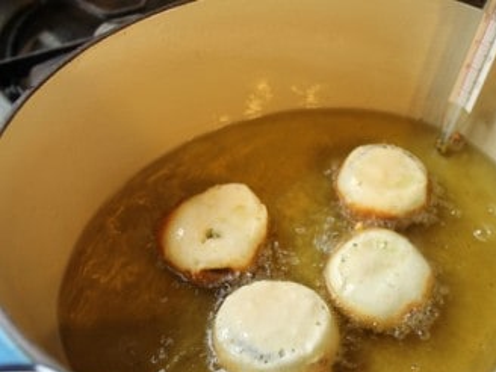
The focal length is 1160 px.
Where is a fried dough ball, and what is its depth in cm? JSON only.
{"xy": [275, 337], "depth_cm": 51.9}
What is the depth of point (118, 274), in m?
0.571
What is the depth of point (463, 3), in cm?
59.8
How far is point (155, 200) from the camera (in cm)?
60.3
